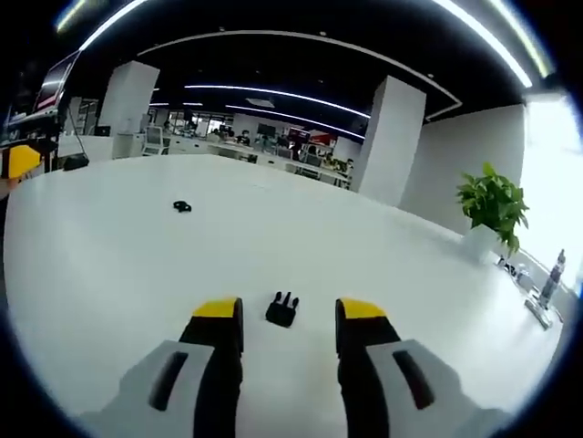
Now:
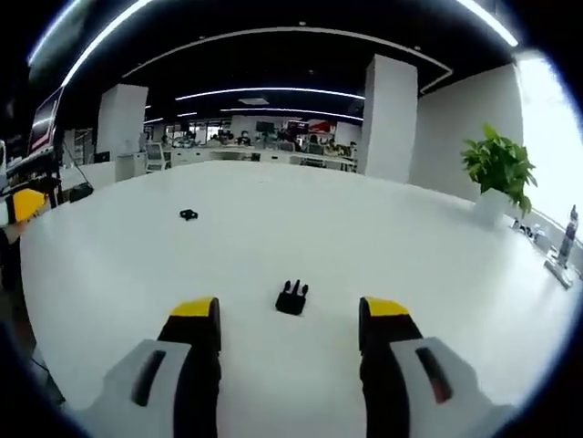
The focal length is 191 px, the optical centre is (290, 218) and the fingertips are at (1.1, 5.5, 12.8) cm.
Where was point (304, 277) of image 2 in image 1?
[294, 290]
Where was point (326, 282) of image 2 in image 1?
[313, 294]
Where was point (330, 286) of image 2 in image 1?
[318, 301]
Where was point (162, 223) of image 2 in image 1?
[155, 211]
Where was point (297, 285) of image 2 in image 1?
[288, 296]
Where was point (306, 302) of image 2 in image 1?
[296, 315]
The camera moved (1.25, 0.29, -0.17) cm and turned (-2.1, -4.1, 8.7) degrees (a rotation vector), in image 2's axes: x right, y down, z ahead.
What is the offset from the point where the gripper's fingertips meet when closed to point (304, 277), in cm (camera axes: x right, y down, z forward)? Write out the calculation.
Same point in image 1: (294, 290)
Lens distortion: small
Corrected for the turn = (294, 290) rotated by (2.1, 4.1, -8.7) degrees = (318, 280)
Parallax in x = 318 − 304 = 14 px
Pixels from centre = 318 − 290 = 28 px
Depth = (focal length × move right − pixels from centre × move ahead) / parallax = (191 × 1.25 − 28 × (-0.17)) / 14 = (238.75 − (-4.76)) / 14 = 243.51 / 14 = 17.4 cm
Right of the camera ≈ 1.3 cm
Down from the camera ≈ 5.6 cm
Offset = (right, down, depth) − fingertips = (1.3, 5.6, 17.4) − (1.1, 5.5, 12.8) = (0.2, 0.1, 4.6) cm
Between the fingers? no
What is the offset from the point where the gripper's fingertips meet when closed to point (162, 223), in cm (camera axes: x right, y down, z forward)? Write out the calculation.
Same point in image 1: (155, 211)
Lens distortion: too large to triangulate
Depth ≈ 24.0 cm
Right of the camera ≈ -19.2 cm
Down from the camera ≈ 0.7 cm
Offset = (right, down, depth) − fingertips = (-19.2, 0.7, 24.0) − (1.1, 5.5, 12.8) = (-20.3, -4.8, 11.2) cm
Between the fingers? no
